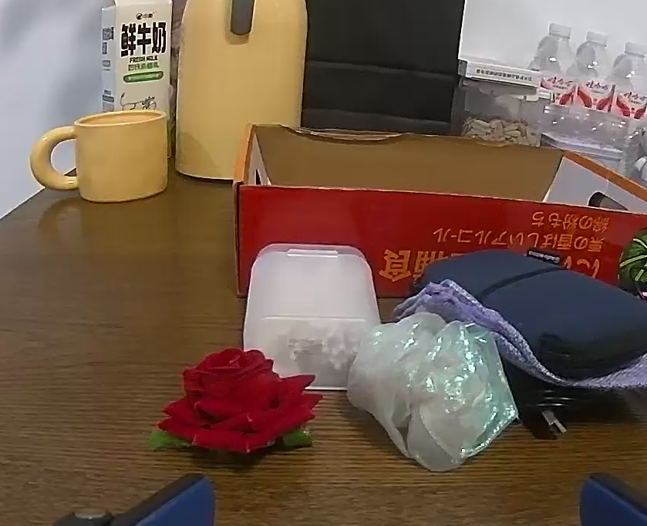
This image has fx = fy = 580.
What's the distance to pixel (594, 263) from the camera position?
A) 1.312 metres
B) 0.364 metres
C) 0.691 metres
B
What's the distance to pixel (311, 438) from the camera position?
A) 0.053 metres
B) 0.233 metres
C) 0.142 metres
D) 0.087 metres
B
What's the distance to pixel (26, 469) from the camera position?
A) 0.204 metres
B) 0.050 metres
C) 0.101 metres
A
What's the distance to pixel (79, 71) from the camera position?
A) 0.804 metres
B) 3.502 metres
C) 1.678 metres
A
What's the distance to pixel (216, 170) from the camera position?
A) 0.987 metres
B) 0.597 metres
B
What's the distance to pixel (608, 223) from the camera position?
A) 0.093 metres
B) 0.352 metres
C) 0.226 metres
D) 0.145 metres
B
